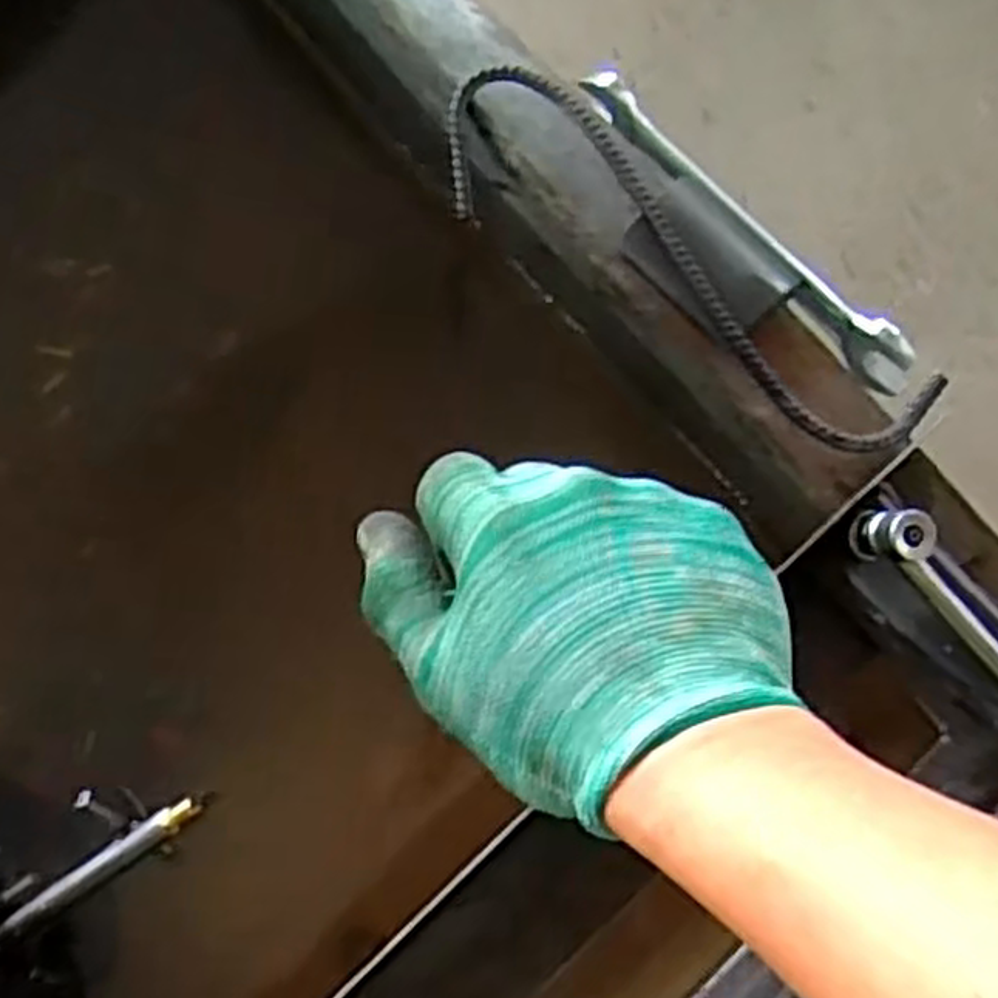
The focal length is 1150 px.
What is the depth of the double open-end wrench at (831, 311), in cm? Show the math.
Edges: (595, 70), (906, 380)
Real span across the line of sight ≈ 17.2 cm
Apparent span = √((906 − 595)² + (380 − 70)²) = 439 px
Depth = focal length × real span ÷ apparent span = 1150 × 17.2 ÷ 439 = 45.1 cm
